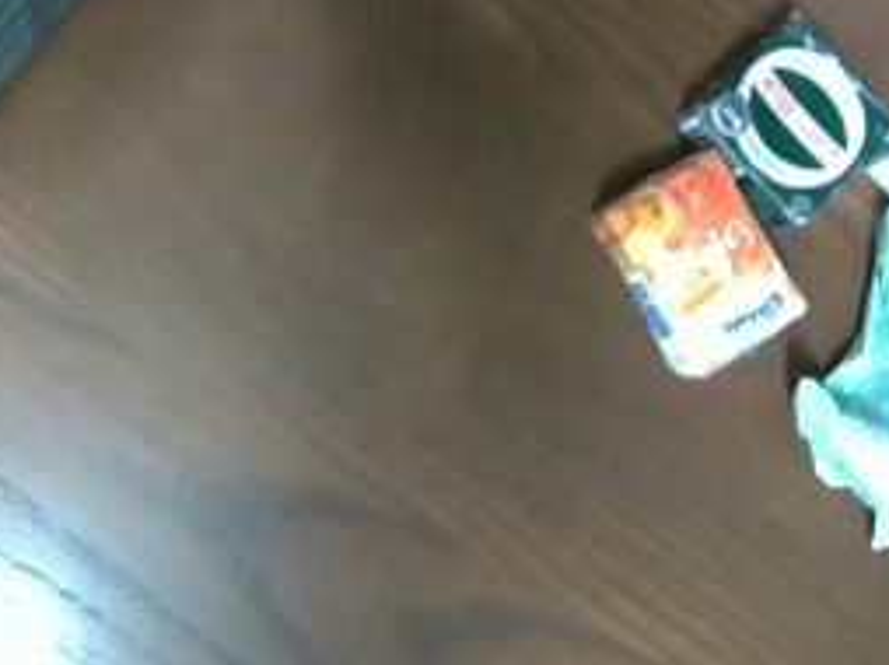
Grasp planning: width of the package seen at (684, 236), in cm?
roughly 5.4 centimeters
